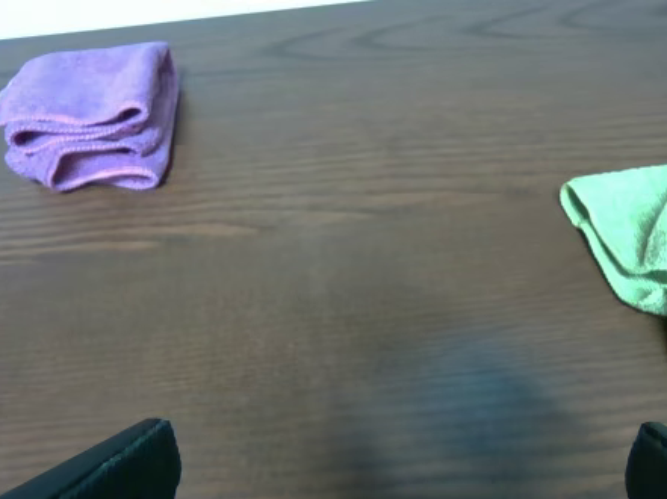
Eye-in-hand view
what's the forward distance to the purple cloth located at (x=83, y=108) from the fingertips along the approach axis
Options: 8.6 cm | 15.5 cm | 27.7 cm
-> 27.7 cm
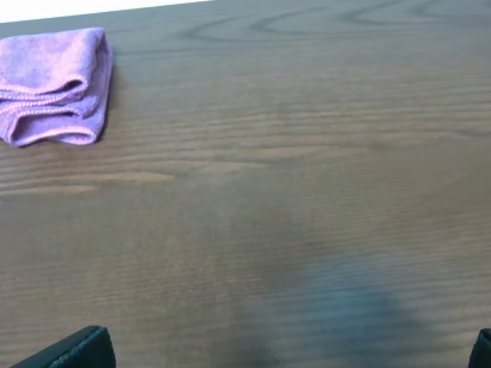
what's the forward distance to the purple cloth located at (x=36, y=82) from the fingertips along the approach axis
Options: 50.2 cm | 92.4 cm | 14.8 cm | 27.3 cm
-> 27.3 cm
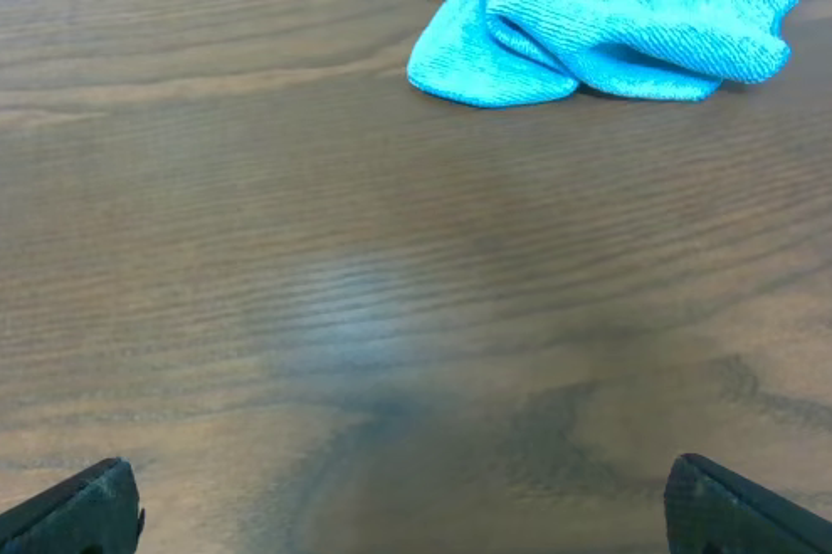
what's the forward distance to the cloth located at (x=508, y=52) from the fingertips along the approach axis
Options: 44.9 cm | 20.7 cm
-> 20.7 cm
